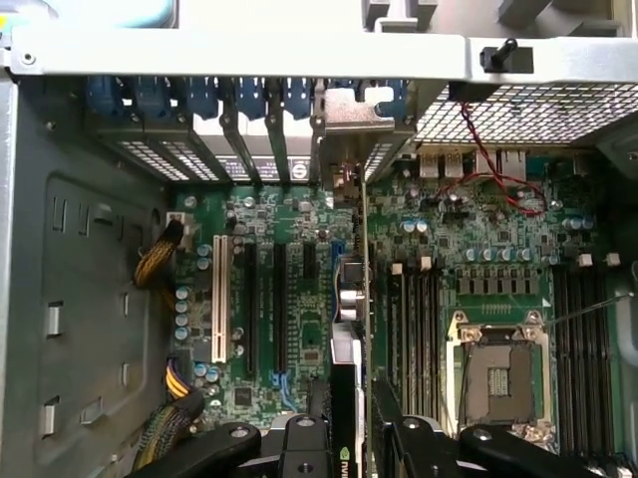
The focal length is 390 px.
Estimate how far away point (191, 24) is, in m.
0.30
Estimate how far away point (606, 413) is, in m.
0.28
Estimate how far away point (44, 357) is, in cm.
14.9
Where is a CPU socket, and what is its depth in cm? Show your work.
Location: (495, 374)
Opposite edges: (447, 369), (548, 369)
Size in the image = 548 − 447 = 101 px
Actual size ≈ 7.6 cm
Distance from the camera = focal length × actual size ÷ size in the image = 390 × 7.6 ÷ 101 = 29.3 cm
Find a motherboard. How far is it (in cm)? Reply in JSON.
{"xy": [289, 240], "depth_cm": 28.3}
